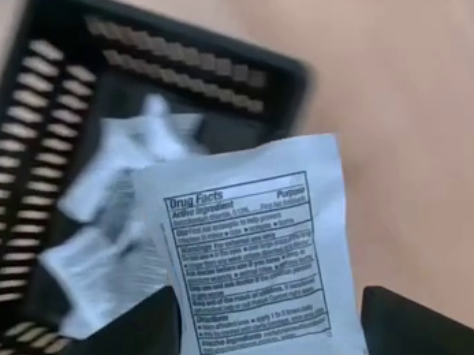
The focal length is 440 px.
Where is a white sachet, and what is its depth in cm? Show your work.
Location: (242, 208)
Edge pixels: (172, 281), (346, 246)
Size in pixels = √((346 - 172)² + (281 - 246)²) = 177 px
Actual size ≈ 4.2 cm
Distance from the camera = focal length × actual size / size in pixels = 440 × 4.2 / 177 = 10.4 cm
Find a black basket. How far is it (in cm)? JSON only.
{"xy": [100, 52], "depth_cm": 19.4}
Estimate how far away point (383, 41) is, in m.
0.21
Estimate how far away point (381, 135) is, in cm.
20.8
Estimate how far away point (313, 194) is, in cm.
10.0
